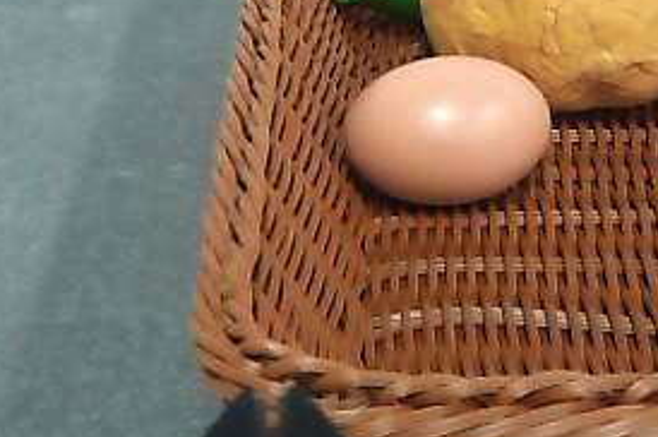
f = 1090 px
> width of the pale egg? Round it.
Around 2 inches.
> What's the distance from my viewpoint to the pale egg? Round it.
Around 12 inches.
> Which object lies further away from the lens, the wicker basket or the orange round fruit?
The orange round fruit.
